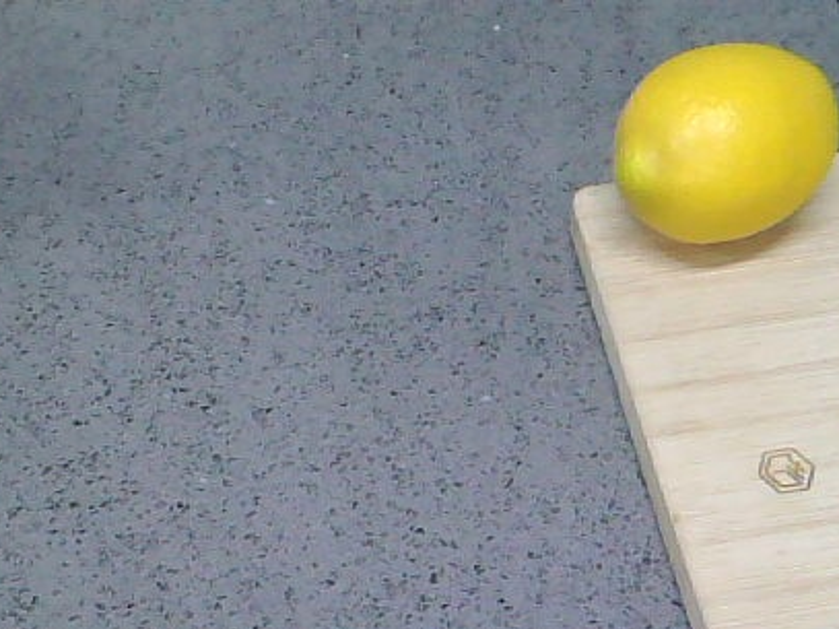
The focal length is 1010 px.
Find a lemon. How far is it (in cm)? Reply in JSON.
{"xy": [726, 135], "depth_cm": 32.6}
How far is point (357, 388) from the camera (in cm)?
36.9
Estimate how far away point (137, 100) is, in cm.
46.1
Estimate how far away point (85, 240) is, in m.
0.414
